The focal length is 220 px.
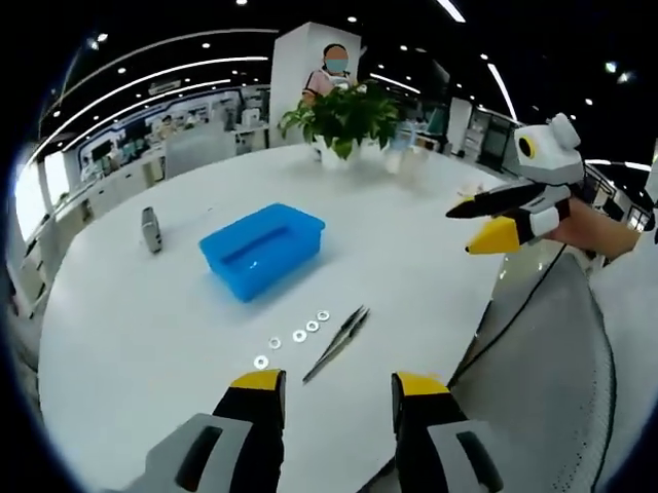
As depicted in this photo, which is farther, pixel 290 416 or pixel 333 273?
pixel 333 273

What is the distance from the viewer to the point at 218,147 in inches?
51.92

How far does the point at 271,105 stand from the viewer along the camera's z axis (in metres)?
2.723

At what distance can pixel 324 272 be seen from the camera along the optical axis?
32.5 cm

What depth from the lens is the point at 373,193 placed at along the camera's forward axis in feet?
1.879

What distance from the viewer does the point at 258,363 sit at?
0.210 meters

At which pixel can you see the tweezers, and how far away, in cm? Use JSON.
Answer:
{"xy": [336, 342], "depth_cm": 23.9}

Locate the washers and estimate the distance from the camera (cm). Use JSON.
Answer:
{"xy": [296, 336], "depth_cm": 24.1}

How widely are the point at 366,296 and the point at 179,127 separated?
540.8cm

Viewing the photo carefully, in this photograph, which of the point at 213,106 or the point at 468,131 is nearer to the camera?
the point at 213,106

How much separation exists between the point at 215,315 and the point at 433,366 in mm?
281

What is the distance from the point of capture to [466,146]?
192.25 inches

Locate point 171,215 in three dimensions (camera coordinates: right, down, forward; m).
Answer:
(-0.466, -0.141, 0.447)

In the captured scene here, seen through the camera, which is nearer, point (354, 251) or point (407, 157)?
point (354, 251)

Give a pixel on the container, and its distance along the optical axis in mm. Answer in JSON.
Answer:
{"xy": [263, 250], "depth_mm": 351}

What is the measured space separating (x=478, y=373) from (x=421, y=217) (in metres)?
0.386

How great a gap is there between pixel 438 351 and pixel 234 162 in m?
0.992

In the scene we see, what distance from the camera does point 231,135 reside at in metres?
2.010

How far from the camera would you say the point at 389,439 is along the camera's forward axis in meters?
0.156

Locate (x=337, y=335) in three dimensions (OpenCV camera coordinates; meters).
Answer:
(-0.004, 0.081, 0.246)
